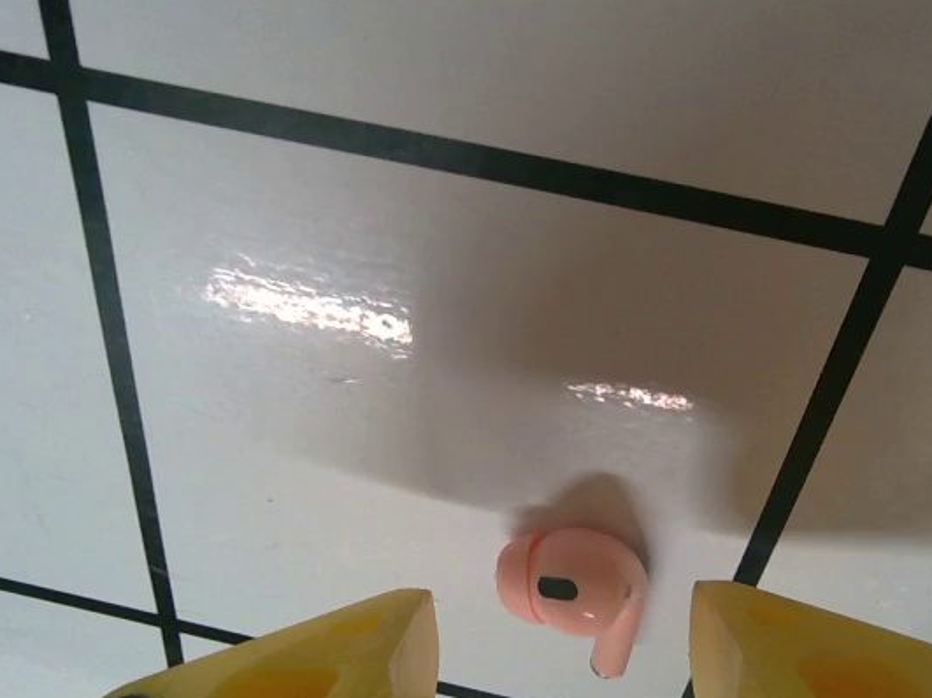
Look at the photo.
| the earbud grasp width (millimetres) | 16 |
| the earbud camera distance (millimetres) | 103 |
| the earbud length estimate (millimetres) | 24 |
